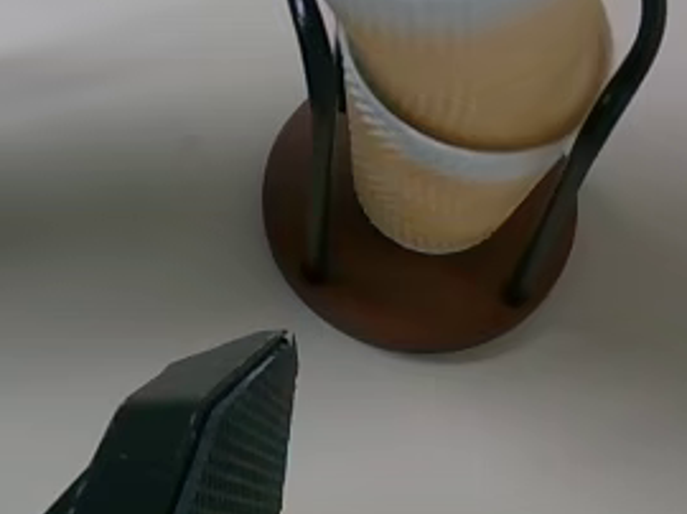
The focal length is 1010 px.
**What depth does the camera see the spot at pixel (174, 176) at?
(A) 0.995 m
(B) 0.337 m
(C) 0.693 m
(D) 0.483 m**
B

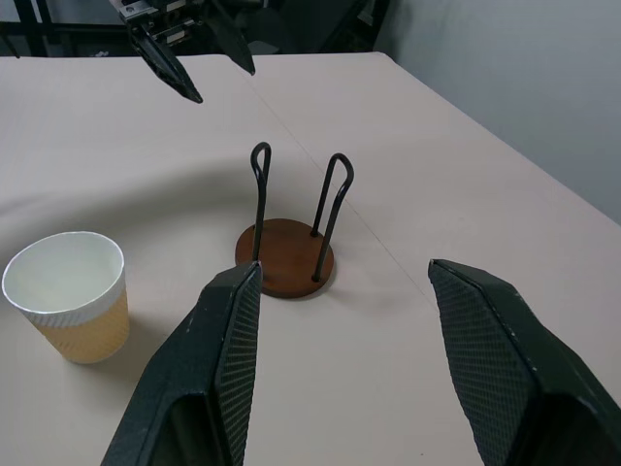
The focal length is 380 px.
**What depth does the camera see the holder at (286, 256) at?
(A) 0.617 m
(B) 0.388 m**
B

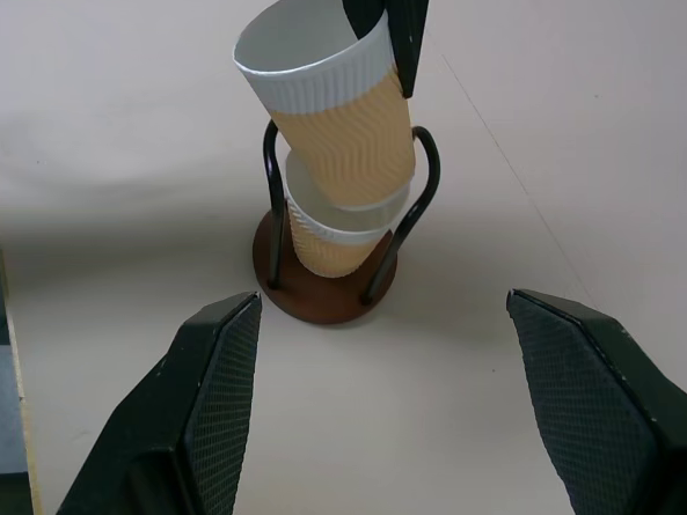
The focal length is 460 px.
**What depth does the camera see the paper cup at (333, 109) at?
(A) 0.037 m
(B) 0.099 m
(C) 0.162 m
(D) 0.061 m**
C

